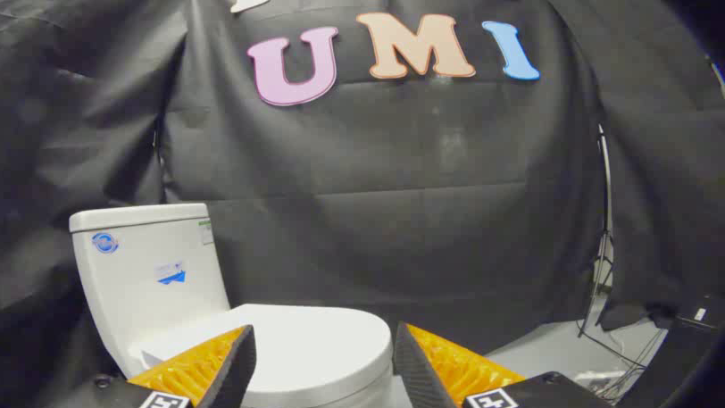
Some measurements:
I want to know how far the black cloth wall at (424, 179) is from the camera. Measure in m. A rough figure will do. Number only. 0.80
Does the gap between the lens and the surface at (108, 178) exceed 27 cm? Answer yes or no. yes
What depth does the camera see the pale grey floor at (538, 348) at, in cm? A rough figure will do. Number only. 79
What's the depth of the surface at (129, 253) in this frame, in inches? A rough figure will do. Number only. 17
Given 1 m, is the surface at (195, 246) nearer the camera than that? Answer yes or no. yes
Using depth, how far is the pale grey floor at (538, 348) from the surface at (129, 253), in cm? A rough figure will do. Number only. 125
